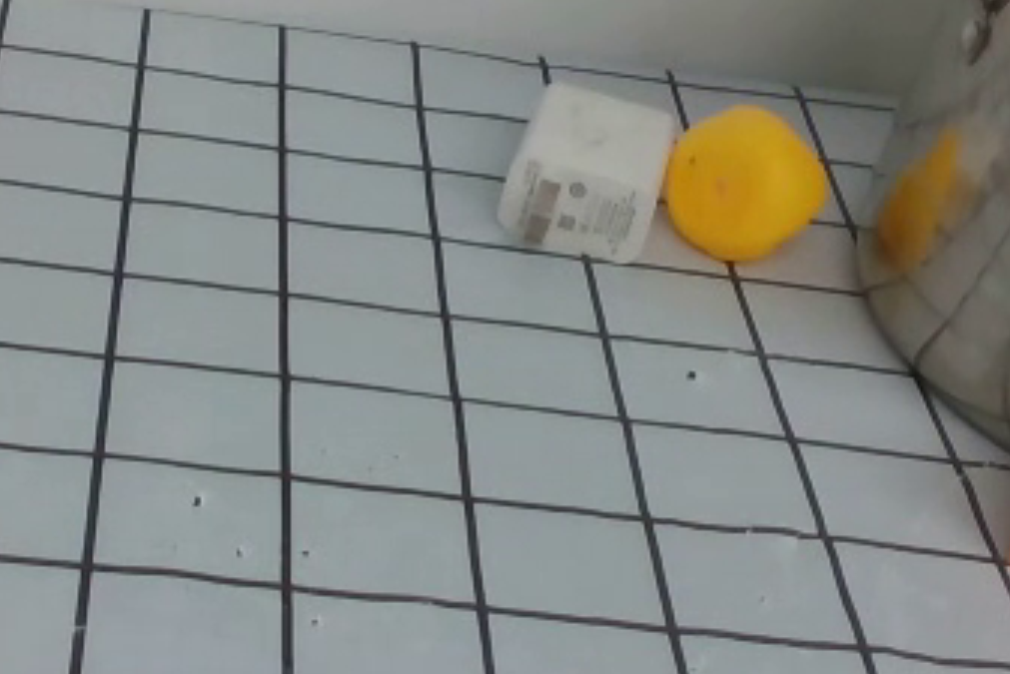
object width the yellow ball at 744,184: 4.8 centimetres
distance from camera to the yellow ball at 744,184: 60.3 centimetres
